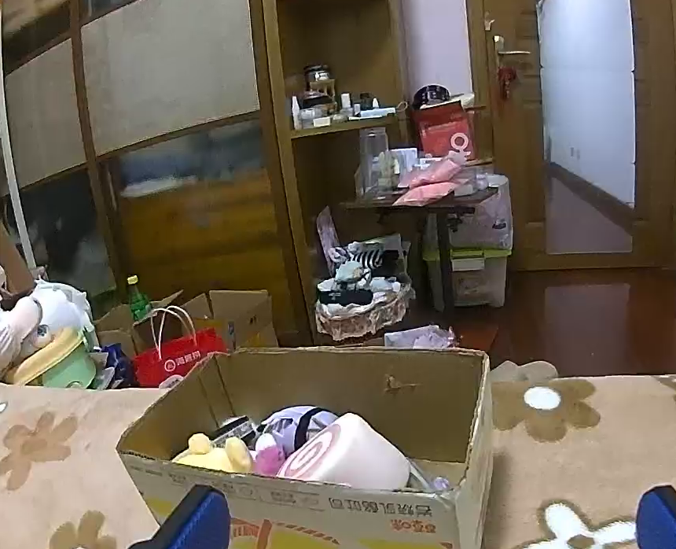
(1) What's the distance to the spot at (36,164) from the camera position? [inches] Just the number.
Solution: 61.9
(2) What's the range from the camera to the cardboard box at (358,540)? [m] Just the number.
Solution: 0.242
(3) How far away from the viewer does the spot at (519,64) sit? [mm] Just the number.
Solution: 1653
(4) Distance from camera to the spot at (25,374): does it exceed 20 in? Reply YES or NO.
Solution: YES
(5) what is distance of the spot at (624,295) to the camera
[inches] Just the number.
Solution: 64.0
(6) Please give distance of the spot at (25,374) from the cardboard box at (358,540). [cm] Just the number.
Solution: 93.9
